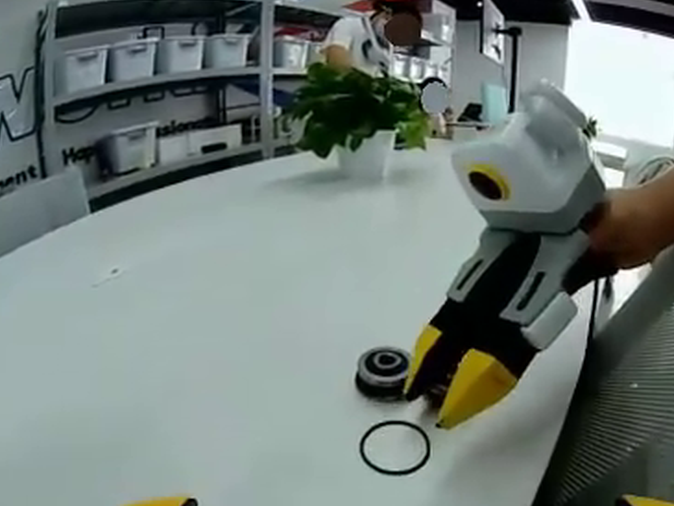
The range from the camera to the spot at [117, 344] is 35 cm.
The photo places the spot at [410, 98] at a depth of 89 cm.
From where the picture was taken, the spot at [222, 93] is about 283 cm away.
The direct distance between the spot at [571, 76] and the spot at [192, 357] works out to 606 cm.
